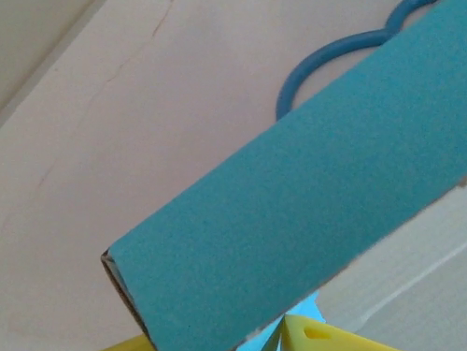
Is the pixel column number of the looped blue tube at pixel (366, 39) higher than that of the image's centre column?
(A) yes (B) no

A

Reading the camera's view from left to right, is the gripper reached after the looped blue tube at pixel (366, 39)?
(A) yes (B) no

B

